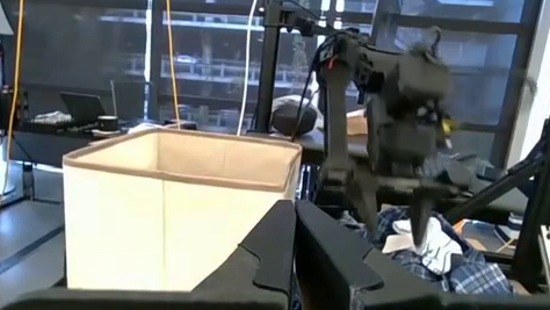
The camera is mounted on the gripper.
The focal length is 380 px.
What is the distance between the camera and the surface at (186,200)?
The camera is 1.5 ft from the surface at (186,200).

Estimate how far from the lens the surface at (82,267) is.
Looks like 1.6 ft.

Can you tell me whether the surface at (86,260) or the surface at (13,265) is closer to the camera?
I'd say the surface at (86,260).

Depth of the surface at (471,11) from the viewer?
Maybe 10.3 ft.

